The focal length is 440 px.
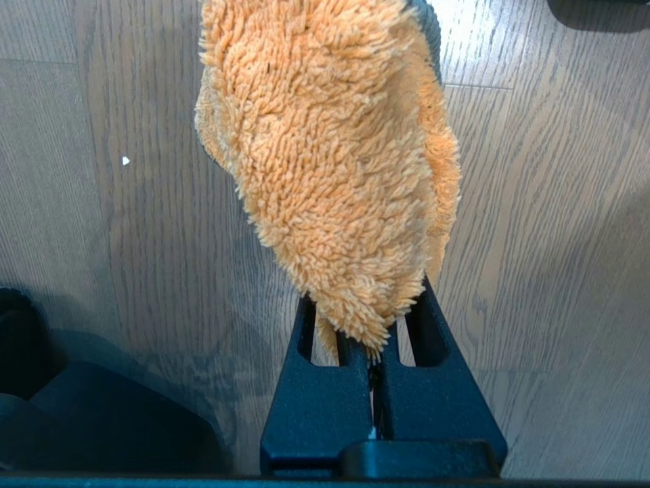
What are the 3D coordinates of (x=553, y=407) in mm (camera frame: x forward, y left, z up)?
(556, -293, -210)

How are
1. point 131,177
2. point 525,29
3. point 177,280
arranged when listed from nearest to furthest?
point 525,29
point 131,177
point 177,280

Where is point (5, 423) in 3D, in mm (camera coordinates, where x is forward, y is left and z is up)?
(292, 219, -123)

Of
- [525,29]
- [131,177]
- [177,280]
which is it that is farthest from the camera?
[177,280]

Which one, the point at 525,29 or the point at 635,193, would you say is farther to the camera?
the point at 635,193

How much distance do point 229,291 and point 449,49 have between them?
315 millimetres

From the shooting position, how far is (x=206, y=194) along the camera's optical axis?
0.42 meters

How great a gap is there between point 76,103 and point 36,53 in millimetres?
48

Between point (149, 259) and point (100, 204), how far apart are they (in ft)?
0.23

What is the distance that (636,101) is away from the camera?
0.39 meters

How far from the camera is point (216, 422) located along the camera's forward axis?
0.55 m

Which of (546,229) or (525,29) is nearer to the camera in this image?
(525,29)

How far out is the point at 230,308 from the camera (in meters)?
0.47

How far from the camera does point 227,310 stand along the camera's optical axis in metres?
0.47

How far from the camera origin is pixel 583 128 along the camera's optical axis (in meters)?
0.40

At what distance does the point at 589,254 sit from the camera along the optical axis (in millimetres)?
458

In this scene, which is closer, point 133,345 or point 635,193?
point 635,193

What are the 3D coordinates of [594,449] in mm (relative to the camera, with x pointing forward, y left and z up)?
(589, -368, -280)

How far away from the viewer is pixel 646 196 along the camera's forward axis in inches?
16.95

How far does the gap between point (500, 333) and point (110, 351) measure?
17.75 inches

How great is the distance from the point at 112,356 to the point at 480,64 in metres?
0.49

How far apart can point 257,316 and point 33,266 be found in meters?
0.24

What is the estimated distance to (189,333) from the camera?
487 millimetres
